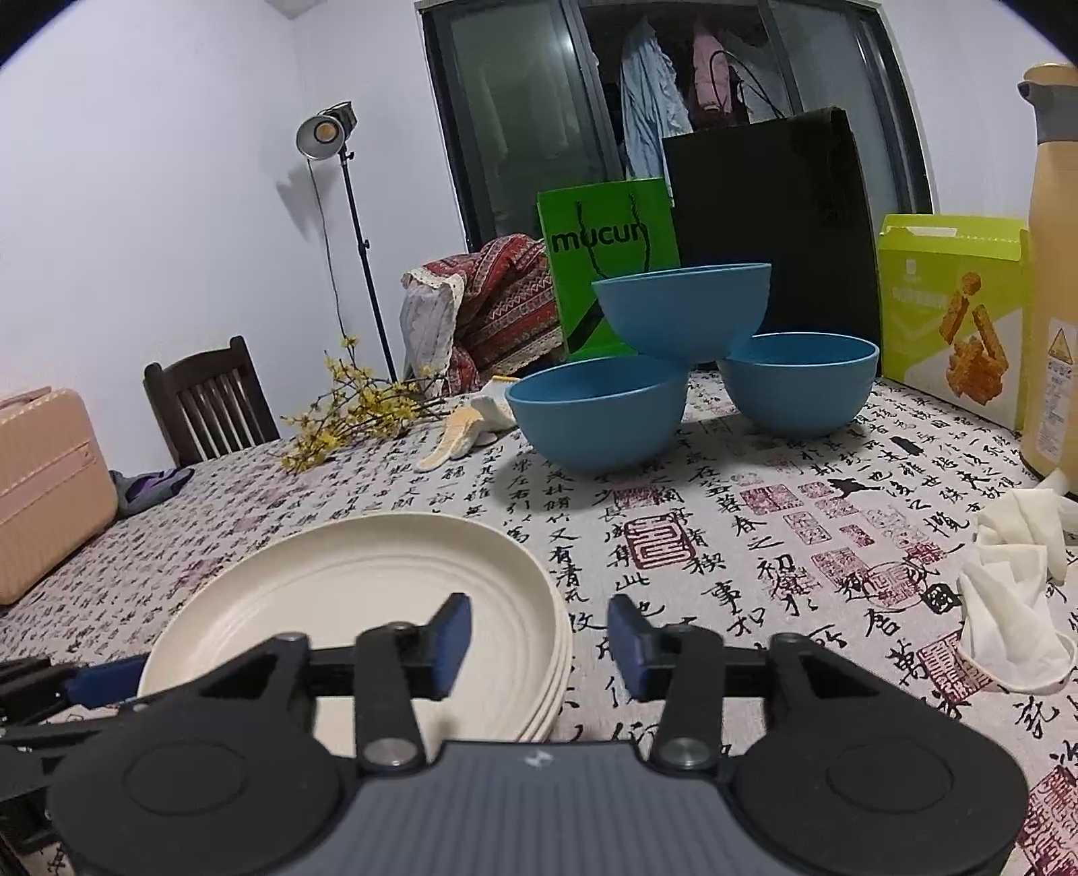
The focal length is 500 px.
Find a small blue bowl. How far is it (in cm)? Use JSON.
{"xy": [593, 415], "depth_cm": 33.8}
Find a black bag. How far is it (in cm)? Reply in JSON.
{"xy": [776, 193], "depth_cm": 48.0}
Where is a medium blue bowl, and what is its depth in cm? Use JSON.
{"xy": [686, 315], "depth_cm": 33.1}
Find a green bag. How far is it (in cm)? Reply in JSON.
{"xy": [604, 229], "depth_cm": 58.7}
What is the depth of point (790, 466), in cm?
34.4
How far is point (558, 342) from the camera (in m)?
1.20
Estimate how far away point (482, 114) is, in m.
1.73
